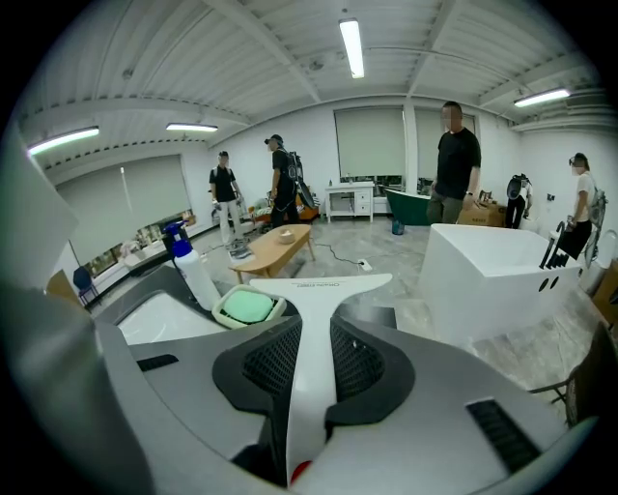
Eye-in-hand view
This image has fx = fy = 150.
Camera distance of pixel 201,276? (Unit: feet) 0.7
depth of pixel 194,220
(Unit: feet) 12.1
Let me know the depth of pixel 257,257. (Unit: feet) 3.6
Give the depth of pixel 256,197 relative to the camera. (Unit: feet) 13.2
